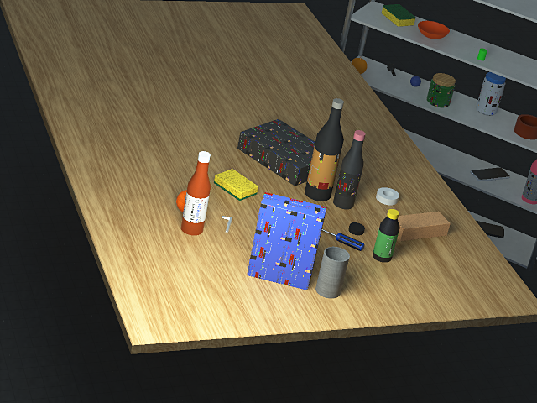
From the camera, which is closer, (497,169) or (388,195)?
(388,195)

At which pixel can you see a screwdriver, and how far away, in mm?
(348, 241), 3575 mm

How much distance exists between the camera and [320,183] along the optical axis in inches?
146.76

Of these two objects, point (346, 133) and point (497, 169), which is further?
point (497, 169)

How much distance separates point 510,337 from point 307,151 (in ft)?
3.53

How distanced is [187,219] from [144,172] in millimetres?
308

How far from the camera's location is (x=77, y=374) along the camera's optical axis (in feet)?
12.83

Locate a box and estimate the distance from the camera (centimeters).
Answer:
[422, 226], 365.7 centimeters

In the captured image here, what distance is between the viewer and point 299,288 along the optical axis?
3380 millimetres

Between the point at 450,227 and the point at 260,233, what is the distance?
690 mm

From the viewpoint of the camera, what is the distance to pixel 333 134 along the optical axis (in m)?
3.66

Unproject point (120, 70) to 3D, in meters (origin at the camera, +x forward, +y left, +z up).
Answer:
(4.223, 0.469, 0.413)

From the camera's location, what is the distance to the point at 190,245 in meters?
3.46

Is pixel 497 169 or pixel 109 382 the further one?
pixel 497 169

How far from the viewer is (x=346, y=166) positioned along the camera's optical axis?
368.0 cm

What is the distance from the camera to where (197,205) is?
345.3 centimetres

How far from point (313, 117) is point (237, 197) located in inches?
23.34

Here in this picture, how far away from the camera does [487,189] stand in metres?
4.78

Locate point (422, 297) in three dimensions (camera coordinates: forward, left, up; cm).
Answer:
(344.1, -39.7, -24.8)
